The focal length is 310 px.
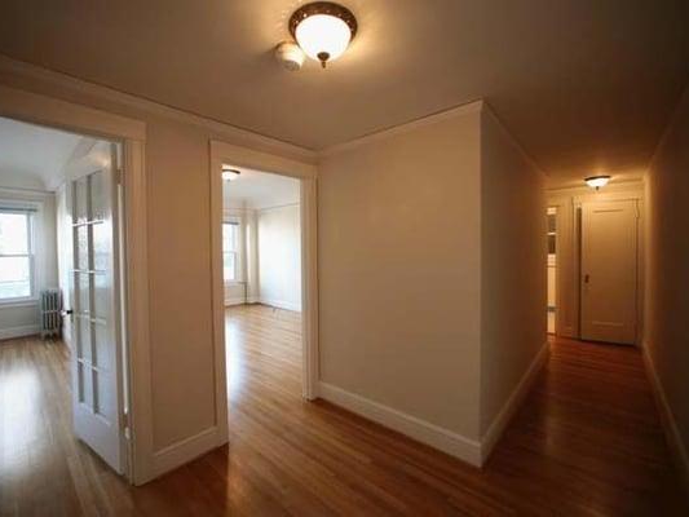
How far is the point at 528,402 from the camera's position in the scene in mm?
3116

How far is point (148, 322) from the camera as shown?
1996 millimetres

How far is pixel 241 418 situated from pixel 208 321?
1068 millimetres

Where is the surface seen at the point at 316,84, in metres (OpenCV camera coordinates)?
(-0.17, -1.02, 1.84)

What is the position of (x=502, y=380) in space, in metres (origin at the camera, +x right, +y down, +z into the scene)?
(1.31, 1.01, 2.64)

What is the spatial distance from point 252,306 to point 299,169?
6103 millimetres

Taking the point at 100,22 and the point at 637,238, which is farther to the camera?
the point at 637,238

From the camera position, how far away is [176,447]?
214cm

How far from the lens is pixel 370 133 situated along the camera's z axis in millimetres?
2633

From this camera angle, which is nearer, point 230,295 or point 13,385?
point 13,385

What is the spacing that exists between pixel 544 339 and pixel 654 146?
99.2 inches

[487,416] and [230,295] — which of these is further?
[230,295]

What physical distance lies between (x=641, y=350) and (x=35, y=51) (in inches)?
271

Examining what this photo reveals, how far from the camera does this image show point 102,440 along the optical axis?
2184 mm

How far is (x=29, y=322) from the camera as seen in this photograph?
5394mm

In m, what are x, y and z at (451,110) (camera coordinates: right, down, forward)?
(0.74, -1.02, 2.19)

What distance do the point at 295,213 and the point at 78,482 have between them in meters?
6.37

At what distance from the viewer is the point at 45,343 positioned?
198 inches

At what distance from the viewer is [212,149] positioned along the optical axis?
2298 mm

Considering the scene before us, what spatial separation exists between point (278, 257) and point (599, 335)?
6.71 meters

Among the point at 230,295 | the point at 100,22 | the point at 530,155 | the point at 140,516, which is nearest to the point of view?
the point at 100,22

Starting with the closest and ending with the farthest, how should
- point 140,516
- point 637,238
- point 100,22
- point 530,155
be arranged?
1. point 100,22
2. point 140,516
3. point 530,155
4. point 637,238

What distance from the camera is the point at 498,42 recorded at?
148 centimetres
